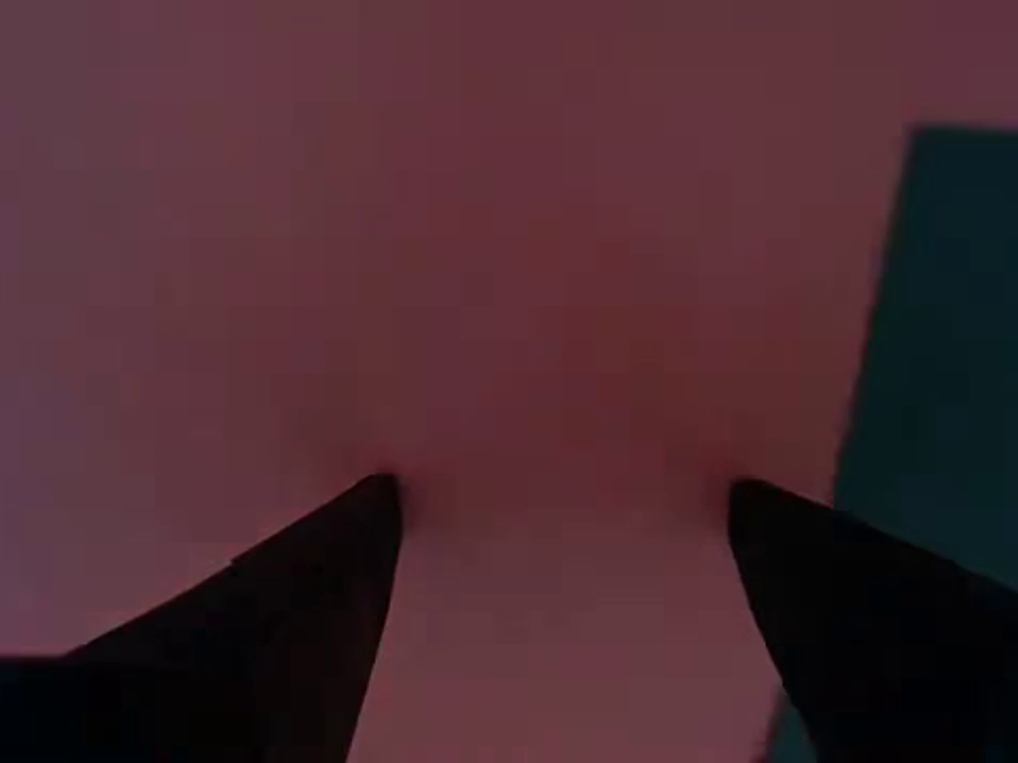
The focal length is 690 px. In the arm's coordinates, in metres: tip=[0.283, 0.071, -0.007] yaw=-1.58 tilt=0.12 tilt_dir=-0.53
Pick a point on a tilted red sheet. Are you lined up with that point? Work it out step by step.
Tilted red sheet: pixel (348, 255)
Going straight down, the gripper lands at: (563, 508)
Offset right in the picture ≈ -0.030 m
Offset up in the picture ≈ 0.040 m
Picture right, in the arm's axes = (cos(yaw), sin(yaw)) = (cos(-1.58), sin(-1.58)) = (-0.009, -1.000)
Picture up, in the arm's axes = (-sin(yaw), cos(yaw)) = (1.000, -0.009)
Move = offset right × picture right + offset up × picture up = -0.030 × (-0.009, -1.000) + 0.040 × (1.000, -0.009) = (0.040, 0.030) m
New position = tip + move = (0.283, 0.071) + (0.040, 0.030) = (0.323, 0.101) m
Length of the move = √(0.040² + 0.030²) = 0.050 m
Lined up (within 0.02 m)? 0.050 ≥ 0.02, so no
